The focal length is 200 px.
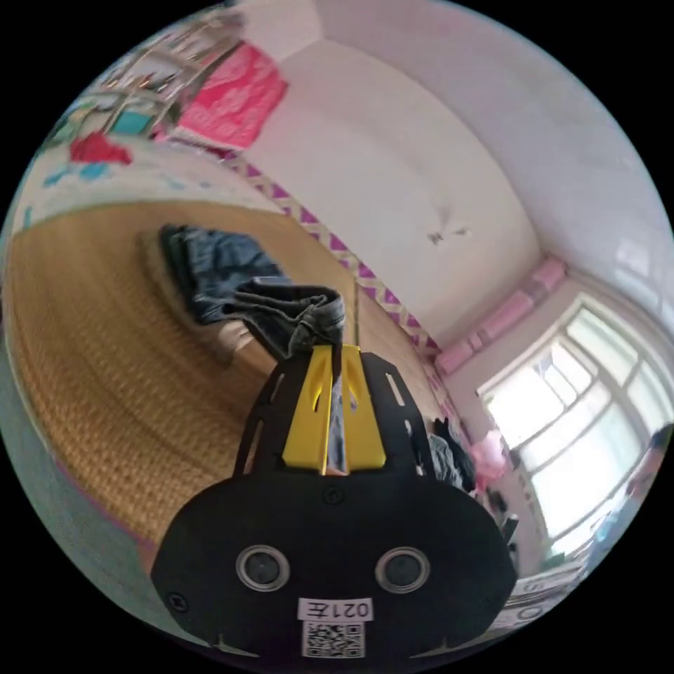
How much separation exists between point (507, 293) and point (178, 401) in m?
4.140

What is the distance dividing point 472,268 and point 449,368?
167.7 cm

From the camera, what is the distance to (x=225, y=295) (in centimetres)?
47.0

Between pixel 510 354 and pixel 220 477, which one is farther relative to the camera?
pixel 510 354

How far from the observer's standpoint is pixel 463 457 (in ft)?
3.823

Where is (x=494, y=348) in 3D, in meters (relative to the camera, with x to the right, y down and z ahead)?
(2.475, 0.079, 2.578)

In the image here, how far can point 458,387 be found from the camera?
2.808 metres

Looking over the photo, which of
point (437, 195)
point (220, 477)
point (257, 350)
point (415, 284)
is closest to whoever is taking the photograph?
point (220, 477)

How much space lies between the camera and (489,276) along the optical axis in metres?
2.583

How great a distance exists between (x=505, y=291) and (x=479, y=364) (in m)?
1.403

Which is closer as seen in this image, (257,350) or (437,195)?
(257,350)

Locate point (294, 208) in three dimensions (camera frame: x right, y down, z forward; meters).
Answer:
(-0.600, -1.832, 2.299)

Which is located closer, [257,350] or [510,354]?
[257,350]

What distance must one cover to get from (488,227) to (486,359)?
2.034m

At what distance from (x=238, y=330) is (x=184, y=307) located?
164 millimetres

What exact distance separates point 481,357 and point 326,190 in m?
3.409

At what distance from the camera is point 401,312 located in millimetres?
3117

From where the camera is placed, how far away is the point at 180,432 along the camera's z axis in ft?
0.979

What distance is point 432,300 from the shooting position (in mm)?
2973

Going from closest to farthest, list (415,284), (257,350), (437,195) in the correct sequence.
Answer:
1. (257,350)
2. (437,195)
3. (415,284)

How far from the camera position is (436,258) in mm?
2601

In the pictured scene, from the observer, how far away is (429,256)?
2607 millimetres

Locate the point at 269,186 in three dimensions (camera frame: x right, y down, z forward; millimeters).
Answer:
(-940, -2147, 2109)
